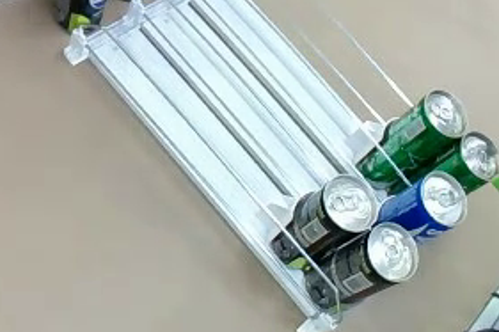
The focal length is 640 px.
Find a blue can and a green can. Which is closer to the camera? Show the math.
Blue can: pixel (428, 208), depth ~ 52.7 cm
Green can: pixel (421, 137), depth ~ 58.2 cm
Depths: 52.7 < 58.2
Answer: blue can
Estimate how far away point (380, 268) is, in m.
0.51
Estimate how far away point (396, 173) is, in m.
0.64
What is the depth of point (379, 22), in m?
0.80
